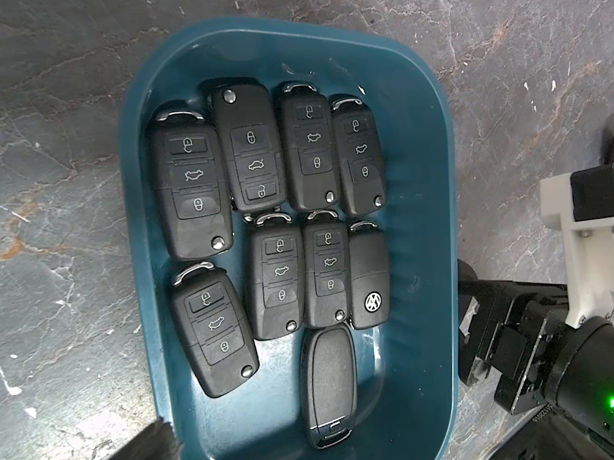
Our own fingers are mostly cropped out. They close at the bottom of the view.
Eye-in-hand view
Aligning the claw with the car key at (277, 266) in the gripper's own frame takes 44 millimeters to the left and 21 millimeters down.
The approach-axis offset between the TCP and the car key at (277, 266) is 118 millimeters.
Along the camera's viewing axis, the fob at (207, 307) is 194 millimeters out.
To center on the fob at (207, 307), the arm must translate left.
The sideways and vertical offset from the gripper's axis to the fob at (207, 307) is 77 millimeters to the left and 31 millimeters down.
